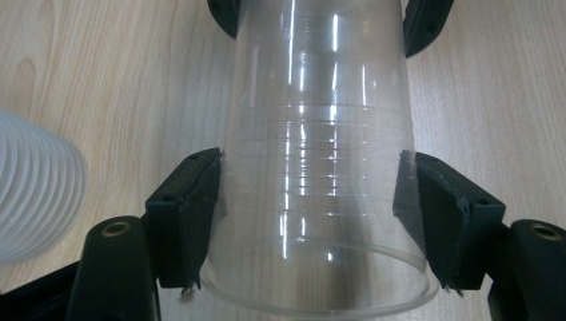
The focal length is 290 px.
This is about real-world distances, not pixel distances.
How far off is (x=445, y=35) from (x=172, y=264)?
180 mm

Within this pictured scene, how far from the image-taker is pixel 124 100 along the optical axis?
0.170 meters

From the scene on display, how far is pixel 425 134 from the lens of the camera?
0.147m

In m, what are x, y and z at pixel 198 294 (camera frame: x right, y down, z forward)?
(-0.039, 0.062, 0.133)

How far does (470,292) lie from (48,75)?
25.6 cm

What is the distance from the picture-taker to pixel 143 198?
5.90 inches

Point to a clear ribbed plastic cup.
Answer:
[314, 174]

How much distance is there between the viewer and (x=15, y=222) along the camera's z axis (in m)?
0.121

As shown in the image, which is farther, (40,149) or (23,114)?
(23,114)

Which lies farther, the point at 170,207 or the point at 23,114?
the point at 23,114

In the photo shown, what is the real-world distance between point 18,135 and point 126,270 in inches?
4.45

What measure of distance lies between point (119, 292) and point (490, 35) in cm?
20.4

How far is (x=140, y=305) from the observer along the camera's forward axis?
0.047 m

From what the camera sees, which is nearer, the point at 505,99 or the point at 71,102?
the point at 505,99

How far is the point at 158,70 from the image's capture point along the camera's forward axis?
174 millimetres

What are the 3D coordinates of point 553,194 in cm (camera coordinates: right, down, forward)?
(12.4, 1.5, 13.2)

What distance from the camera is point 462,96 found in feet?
0.496

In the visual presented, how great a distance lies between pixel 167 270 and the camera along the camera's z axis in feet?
0.240
